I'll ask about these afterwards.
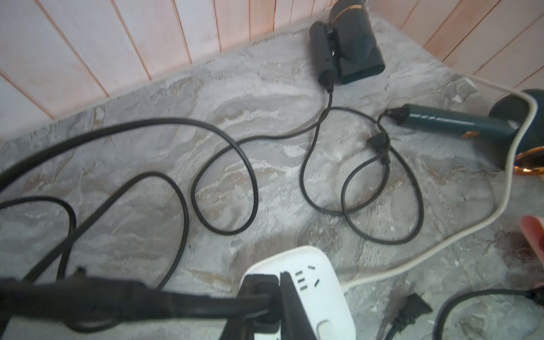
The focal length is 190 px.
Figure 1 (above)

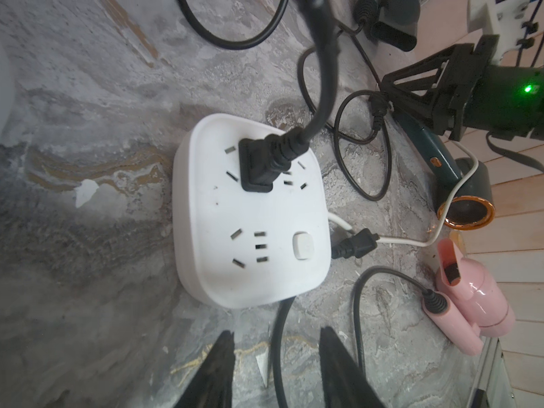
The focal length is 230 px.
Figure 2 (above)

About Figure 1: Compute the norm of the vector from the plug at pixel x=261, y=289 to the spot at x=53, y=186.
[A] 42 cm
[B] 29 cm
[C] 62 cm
[B]
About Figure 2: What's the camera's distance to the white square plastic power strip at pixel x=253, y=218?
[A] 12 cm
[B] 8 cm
[A]
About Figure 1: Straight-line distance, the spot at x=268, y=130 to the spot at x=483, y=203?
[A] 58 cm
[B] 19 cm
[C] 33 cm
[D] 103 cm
[C]
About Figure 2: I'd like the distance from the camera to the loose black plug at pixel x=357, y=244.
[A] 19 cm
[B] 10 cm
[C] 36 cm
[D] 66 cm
[A]
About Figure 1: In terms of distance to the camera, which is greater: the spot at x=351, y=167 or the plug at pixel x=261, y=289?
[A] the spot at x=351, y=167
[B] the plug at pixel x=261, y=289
[A]
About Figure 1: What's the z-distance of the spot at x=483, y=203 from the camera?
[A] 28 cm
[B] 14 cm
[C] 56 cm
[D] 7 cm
[A]
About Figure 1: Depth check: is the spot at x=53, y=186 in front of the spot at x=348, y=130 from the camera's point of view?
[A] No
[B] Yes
[B]
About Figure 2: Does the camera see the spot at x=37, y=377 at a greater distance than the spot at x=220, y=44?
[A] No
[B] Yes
[A]
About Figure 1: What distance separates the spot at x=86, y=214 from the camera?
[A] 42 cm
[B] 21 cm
[B]
